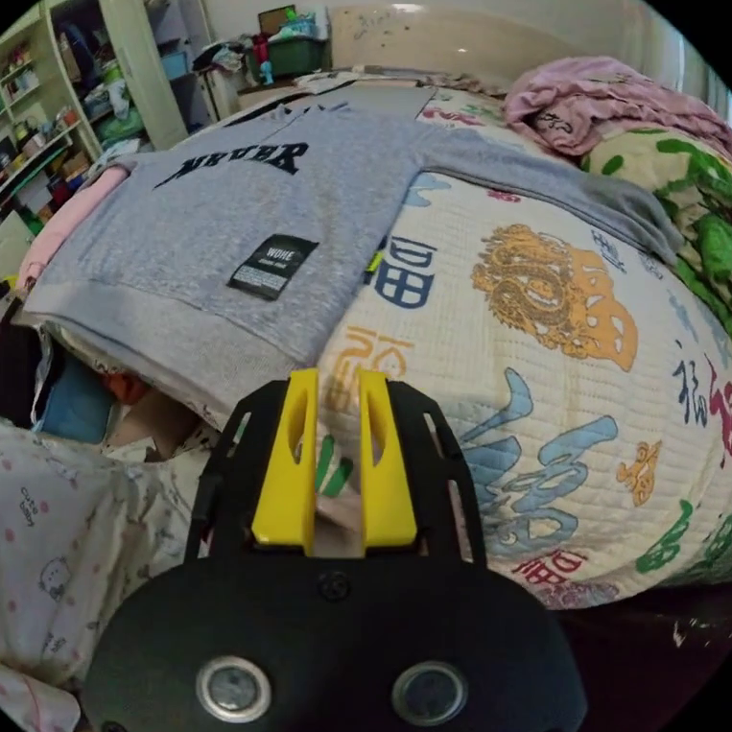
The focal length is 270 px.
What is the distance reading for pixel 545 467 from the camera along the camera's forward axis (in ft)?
0.597

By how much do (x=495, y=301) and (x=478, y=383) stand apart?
0.088 m

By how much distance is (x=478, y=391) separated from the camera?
0.205 meters

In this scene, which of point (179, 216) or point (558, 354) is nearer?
point (558, 354)

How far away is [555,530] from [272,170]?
1.780ft

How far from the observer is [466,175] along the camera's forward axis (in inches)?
13.91

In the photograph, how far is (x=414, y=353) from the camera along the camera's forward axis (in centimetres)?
21.7

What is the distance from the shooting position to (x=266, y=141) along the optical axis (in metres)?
0.418

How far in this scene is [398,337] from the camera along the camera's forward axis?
223 mm

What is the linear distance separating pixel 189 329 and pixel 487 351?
268mm

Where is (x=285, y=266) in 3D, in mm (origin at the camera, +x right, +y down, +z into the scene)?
(-74, -95, 240)

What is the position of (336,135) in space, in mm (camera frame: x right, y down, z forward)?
(-44, -437, 409)

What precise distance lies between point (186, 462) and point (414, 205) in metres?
0.526

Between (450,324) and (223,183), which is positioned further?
(223,183)

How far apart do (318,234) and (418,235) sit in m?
0.108

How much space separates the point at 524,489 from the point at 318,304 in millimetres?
225

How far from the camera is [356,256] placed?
0.249 m

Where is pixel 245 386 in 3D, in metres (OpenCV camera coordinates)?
(-0.095, 0.015, 0.200)

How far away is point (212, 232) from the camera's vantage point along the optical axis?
0.889ft

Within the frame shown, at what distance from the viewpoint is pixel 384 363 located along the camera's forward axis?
0.212m

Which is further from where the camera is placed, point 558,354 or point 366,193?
point 366,193
